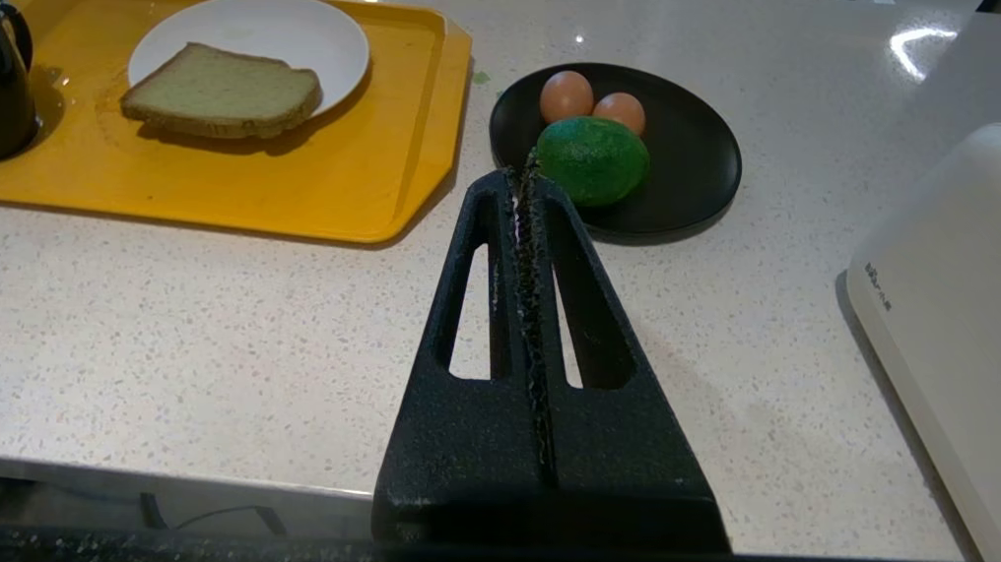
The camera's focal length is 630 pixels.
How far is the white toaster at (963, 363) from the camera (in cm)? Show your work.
Physical size ≈ 20.8 cm
Endpoints: (963, 140), (963, 522)
Size in the image = 522 − 140 = 382 px
Distance = focal length × physical size ÷ size in the image = 630 × 20.8 ÷ 382 = 34.3 cm
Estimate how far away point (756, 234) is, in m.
0.486
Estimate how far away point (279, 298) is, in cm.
42.7
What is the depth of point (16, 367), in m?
0.383
